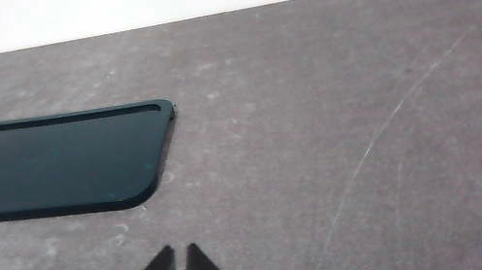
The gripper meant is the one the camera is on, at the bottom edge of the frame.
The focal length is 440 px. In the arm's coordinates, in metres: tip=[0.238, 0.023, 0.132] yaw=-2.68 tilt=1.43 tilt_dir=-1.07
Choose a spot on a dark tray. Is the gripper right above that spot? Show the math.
Dark tray: pixel (34, 165)
Spot straight below the gripper: below the image
Offset right in the image ~ -0.164 m
Offset up in the image ~ 0.260 m
Image right, in the arm's axes = (cos(yaw), sin(yaw)) = (cos(-2.68), sin(-2.68)) = (-0.895, -0.445)
Image up, in the arm's axes = (-sin(yaw), cos(yaw)) = (0.445, -0.895)
Move = offset right * image right + offset up * image up = -0.164 * (-0.895, -0.445) + 0.260 * (0.445, -0.895) = (0.262, -0.160) m
Target = tip + move = (0.238, 0.023) + (0.262, -0.160) = (0.500, -0.137) m
Length of the move = sqrt(0.262**2 + (-0.160)**2) = 0.307 m
Lined up (within 0.02 m)? 0.307 >= 0.02, so no
